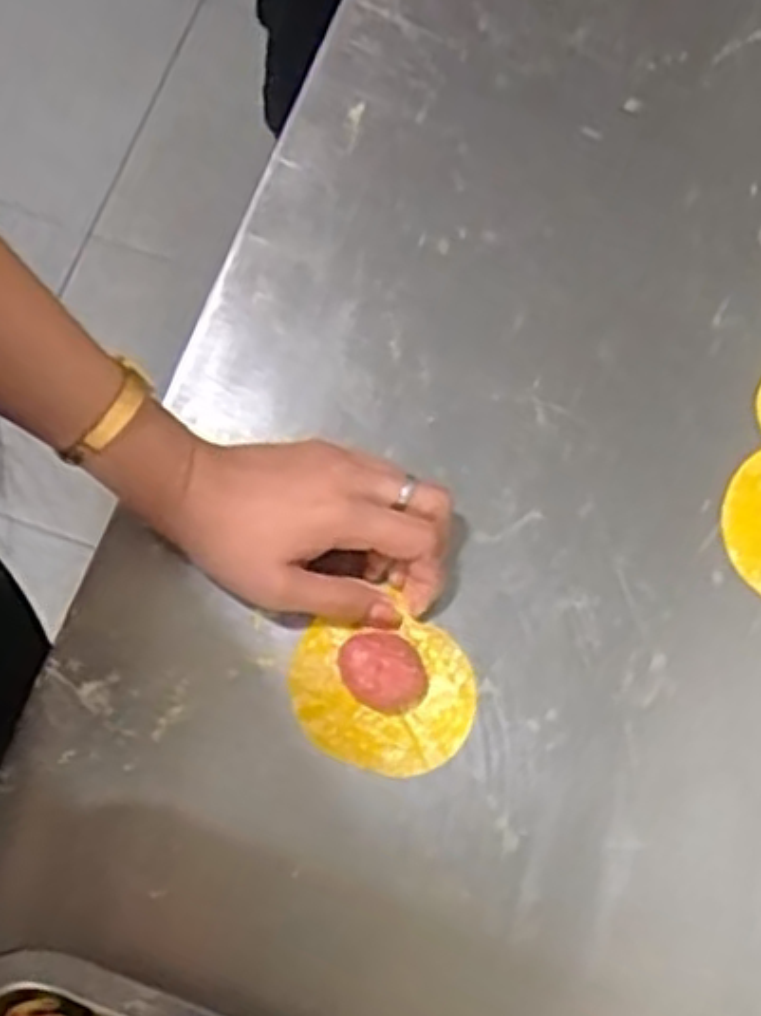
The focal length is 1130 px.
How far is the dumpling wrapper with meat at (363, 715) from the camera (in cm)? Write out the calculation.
Endpoints: (288, 695), (478, 695)
Actual span ~ 8.3 cm
Span in the image = 478 - 288 = 190 px
Depth = focal length * actual span / span in the image = 1130 * 8.3 / 190 = 49.4 cm
